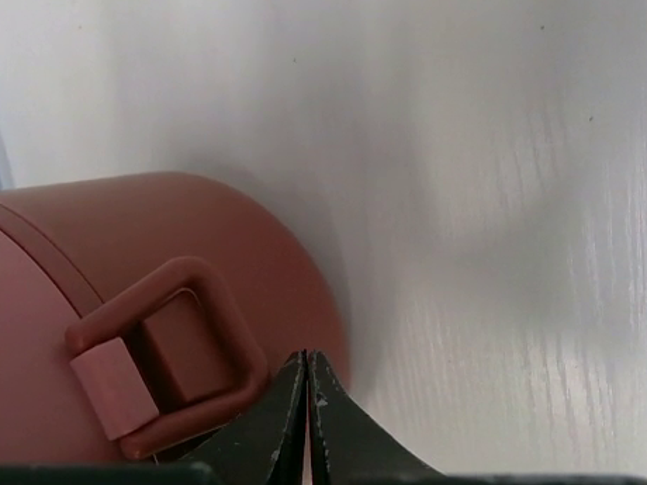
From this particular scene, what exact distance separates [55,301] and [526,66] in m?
0.131

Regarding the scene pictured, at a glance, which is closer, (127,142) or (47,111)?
(127,142)

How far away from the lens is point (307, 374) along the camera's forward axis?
0.128 m

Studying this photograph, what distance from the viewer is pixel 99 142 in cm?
25.1

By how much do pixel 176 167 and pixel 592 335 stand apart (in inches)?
6.50

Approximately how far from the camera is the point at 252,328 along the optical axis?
0.149m

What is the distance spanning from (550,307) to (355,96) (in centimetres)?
8.8

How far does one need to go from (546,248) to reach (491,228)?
0.054 feet

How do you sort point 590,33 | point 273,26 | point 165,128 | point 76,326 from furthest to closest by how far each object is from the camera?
point 165,128
point 273,26
point 590,33
point 76,326

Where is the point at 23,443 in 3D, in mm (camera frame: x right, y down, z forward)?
(-54, 36, 95)

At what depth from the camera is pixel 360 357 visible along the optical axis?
0.199m

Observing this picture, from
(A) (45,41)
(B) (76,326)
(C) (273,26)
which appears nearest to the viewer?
(B) (76,326)

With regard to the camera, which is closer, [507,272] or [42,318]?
[42,318]

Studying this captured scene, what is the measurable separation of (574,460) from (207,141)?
6.69 inches

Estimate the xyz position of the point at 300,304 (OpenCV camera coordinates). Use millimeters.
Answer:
(-7, 19, 172)

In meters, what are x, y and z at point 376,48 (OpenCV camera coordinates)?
(0.016, -0.059, 0.172)

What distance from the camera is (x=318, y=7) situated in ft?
0.589

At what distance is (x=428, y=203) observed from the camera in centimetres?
17.3

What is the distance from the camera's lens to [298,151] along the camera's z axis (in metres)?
0.195

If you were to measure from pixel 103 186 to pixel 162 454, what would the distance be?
0.287 feet

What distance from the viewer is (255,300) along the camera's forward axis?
0.512 ft

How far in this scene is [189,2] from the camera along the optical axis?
0.677 feet
